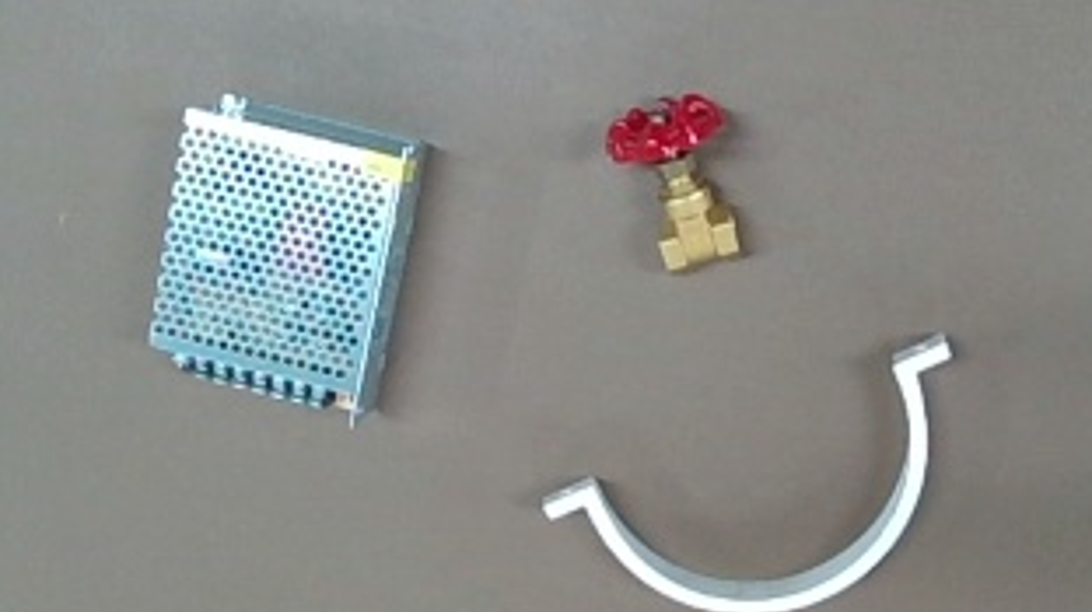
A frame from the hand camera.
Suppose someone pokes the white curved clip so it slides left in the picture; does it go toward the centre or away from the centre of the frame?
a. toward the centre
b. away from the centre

a.

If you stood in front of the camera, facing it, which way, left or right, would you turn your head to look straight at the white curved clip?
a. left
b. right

a.

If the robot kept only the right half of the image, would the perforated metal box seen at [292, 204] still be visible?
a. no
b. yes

a.

